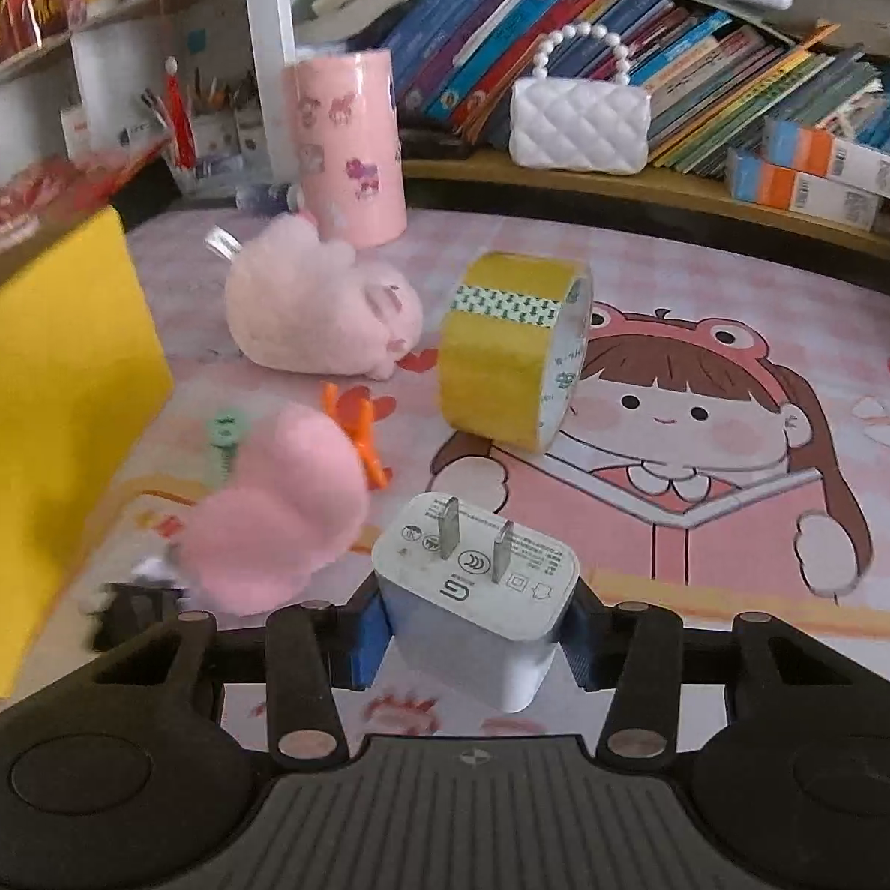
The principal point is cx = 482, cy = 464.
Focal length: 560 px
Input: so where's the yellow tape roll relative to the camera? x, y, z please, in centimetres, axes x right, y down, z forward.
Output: 1.3, -3.4, 21.2
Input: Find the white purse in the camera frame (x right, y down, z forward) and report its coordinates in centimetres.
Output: 9.6, -28.3, 43.1
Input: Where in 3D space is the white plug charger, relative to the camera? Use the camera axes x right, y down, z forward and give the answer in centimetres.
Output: 0.3, 2.8, 10.8
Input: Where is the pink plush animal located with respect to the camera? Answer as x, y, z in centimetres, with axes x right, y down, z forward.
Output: -7.9, -6.9, 26.9
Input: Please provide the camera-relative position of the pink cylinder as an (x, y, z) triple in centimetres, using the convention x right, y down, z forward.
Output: -9.2, -23.1, 37.8
